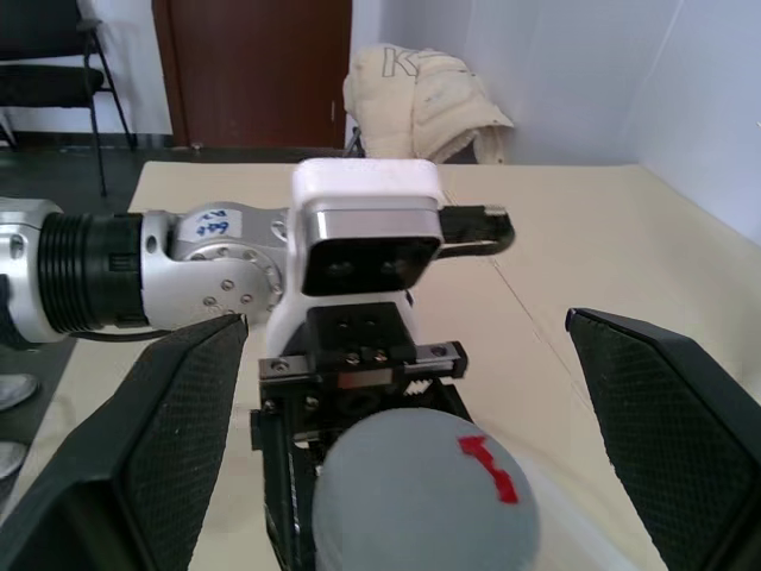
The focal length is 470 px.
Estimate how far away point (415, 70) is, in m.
1.20
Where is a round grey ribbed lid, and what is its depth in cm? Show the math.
Pixel: (402, 500)
Endpoints: (315, 490), (530, 490)
Apparent size = 530 - 315 = 215 px
Real size: about 4.4 cm
Depth = focal length * real size / apparent size = 470 * 4.4 / 215 = 9.6 cm
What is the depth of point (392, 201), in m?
0.14
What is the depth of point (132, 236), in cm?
20.7
